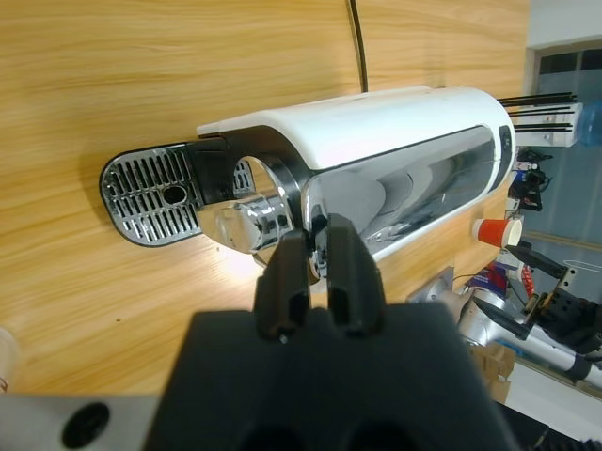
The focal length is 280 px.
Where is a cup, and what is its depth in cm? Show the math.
Position in the image: (496, 232)
Edges: (497, 220), (497, 246)
Apparent span = 246 − 220 = 26 px
Actual span ≈ 6.6 cm
Distance from the camera = focal length × actual span / apparent span = 280 × 6.6 / 26 = 71.1 cm
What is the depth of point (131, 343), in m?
0.289
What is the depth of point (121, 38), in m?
0.219
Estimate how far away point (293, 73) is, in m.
0.317
